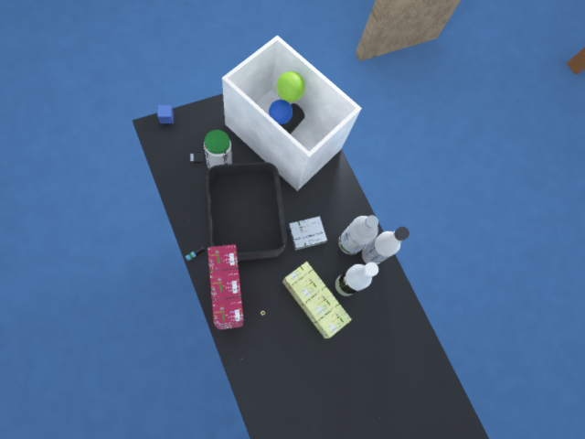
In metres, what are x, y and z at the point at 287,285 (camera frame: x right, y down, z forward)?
(-0.013, 0.175, 1.056)

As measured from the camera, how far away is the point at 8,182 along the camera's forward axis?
6.493 ft

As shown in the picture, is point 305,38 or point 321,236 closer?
point 321,236

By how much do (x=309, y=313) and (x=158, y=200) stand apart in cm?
129.4

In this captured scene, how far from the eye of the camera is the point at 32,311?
5.950 ft

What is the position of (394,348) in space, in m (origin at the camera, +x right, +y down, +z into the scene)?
(0.271, 0.344, 1.067)

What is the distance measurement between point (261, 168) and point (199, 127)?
23.7 cm

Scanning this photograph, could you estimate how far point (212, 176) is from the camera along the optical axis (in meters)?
1.128

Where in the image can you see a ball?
[281,112]

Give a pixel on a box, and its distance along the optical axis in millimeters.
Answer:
(316,300), 1016 millimeters

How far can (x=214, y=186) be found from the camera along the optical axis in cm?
114.3

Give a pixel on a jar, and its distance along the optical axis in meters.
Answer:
(218, 148), 1.033 meters

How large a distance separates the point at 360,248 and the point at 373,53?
178.9cm

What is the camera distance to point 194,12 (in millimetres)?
2432

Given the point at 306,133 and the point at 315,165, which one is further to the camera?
the point at 306,133

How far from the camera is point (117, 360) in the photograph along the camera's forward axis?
1794mm

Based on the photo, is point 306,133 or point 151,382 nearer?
point 306,133

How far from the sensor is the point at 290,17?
2.509 meters

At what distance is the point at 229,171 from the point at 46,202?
133.4 centimetres

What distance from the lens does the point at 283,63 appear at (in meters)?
1.117
